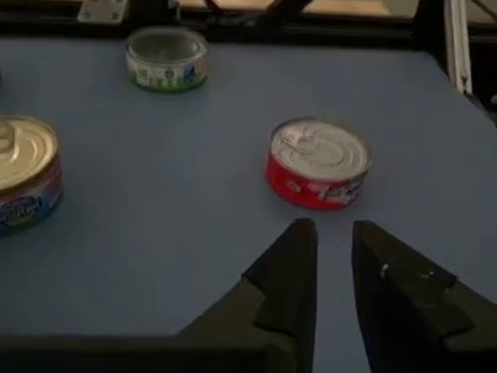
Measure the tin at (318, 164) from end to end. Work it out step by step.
Real size ≈ 7.6 cm
Opposite edges: (268, 150), (363, 177)
Size in pixels = sqrt((363 - 268)^2 + (177 - 150)^2) = 99 px
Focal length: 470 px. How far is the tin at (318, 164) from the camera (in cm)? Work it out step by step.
Depth = focal length * real size / size in pixels = 470 * 7.6 / 99 = 36.1 cm
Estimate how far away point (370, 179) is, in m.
0.40
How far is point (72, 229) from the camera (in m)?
0.32
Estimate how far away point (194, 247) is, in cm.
32.2
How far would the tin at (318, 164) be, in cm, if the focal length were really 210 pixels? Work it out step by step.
Depth = focal length * real size / size in pixels = 210 * 7.6 / 99 = 16.1 cm
